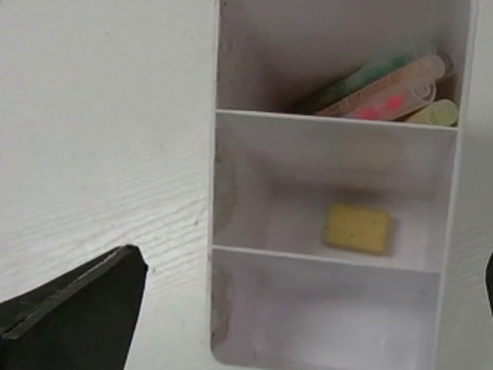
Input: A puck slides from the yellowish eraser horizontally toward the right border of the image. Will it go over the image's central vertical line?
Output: no
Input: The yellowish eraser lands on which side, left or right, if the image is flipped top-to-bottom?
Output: right
